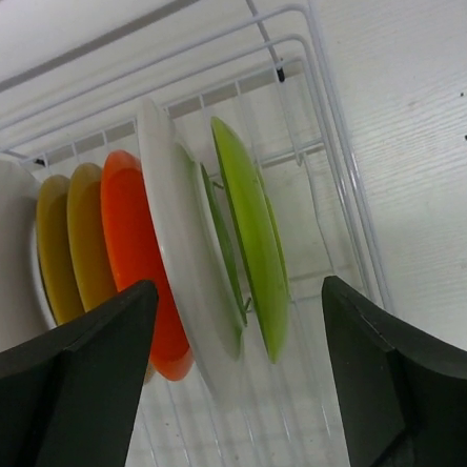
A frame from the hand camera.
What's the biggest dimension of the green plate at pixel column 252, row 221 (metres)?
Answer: 0.118 metres
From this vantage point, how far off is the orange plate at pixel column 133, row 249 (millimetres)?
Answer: 199 millimetres
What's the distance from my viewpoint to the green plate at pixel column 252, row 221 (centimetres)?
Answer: 18.8 centimetres
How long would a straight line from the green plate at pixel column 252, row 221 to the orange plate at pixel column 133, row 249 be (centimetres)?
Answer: 6.0 centimetres
